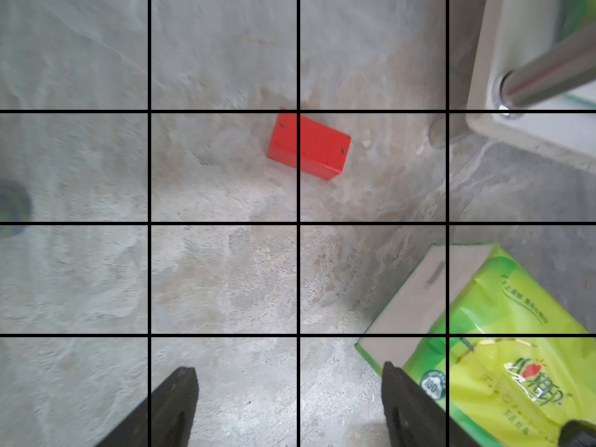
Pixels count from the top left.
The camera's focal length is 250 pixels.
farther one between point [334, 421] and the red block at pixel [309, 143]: Point [334, 421].
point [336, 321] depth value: 0.21 metres.
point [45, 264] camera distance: 0.17 metres.
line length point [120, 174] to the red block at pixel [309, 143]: 0.14 metres.
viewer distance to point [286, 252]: 0.21 metres.
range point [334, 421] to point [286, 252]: 0.14 metres.
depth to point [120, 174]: 0.18 metres.
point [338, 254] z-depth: 0.22 metres.
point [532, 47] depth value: 0.18 metres.
